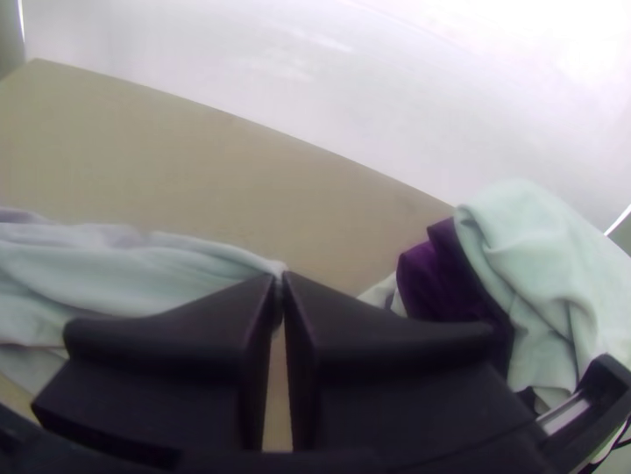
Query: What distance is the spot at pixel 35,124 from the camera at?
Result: 304 mm
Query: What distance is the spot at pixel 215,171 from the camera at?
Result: 361 mm
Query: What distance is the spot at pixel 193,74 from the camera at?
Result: 500 mm
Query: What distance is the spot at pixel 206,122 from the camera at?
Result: 409 mm
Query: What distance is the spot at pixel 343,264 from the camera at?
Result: 341 mm
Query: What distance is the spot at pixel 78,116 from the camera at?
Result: 342 mm
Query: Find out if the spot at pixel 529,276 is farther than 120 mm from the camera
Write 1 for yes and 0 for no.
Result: 1
